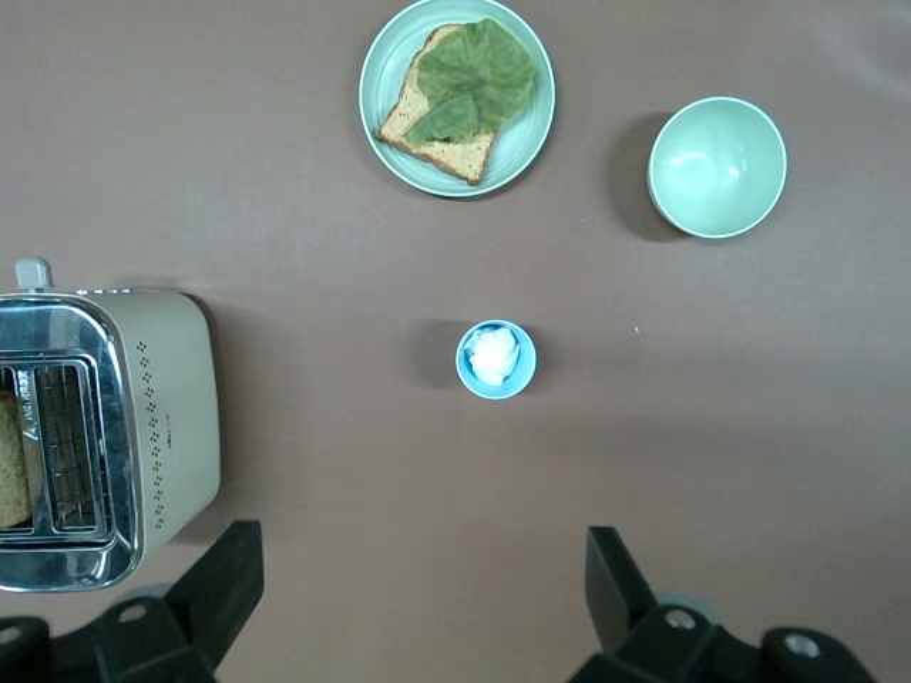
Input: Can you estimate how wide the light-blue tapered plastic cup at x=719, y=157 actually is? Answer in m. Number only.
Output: 0.133
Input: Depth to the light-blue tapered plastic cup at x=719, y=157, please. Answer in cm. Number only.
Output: 57.3
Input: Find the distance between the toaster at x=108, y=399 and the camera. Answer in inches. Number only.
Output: 17.4
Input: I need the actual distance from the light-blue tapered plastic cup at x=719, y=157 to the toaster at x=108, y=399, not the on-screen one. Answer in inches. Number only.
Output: 24.4
